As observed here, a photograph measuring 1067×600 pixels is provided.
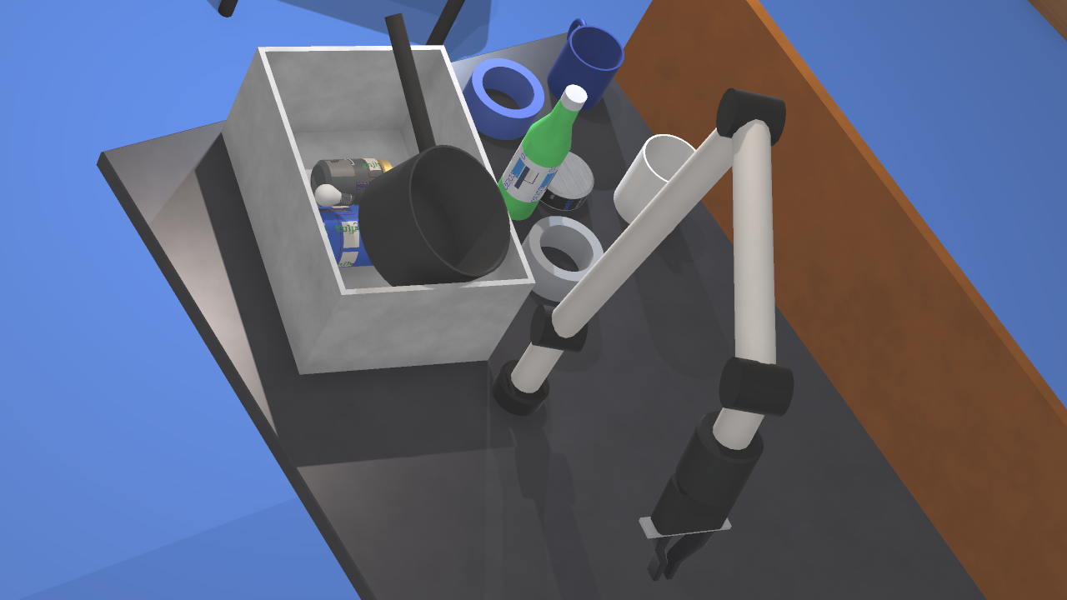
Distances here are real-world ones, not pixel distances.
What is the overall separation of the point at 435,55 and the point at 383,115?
12.7cm

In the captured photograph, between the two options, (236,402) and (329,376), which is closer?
(329,376)

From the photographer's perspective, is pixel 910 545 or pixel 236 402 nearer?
pixel 910 545

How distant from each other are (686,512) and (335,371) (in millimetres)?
693

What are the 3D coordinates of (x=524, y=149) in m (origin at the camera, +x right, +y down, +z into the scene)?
(-0.011, -0.196, 3.267)

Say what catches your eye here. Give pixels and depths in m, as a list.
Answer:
- bottle [540,155]: 3.252 m

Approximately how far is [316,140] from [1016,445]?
40.16 inches

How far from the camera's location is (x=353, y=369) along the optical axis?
10.178 ft

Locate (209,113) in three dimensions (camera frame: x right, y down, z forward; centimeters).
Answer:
(-57.4, -33.0, 443.8)

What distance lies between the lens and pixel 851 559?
3.221 meters

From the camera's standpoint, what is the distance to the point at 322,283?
2.993m

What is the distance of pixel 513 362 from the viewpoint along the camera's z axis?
10.367 ft

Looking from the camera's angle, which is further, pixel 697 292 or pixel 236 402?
pixel 236 402

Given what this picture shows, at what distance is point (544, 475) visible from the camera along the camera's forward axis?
3.118m

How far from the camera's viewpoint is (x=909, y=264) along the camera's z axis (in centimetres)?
342.4

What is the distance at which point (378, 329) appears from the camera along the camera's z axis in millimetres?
3040

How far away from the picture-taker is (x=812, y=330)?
361.5cm

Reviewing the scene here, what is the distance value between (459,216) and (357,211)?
0.424 feet
